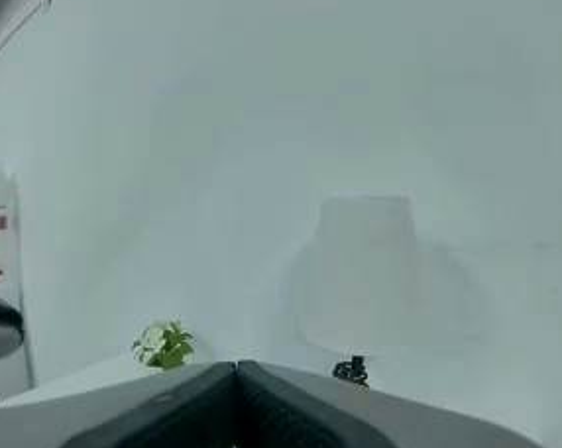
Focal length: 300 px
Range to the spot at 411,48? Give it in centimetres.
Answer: 43.5 cm
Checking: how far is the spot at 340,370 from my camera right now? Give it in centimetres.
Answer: 39.1 cm
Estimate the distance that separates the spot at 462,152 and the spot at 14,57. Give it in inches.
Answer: 73.5 in
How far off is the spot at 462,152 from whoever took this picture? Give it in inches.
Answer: 16.4 in
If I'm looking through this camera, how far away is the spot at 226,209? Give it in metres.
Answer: 0.570 m
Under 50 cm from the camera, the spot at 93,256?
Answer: Nope
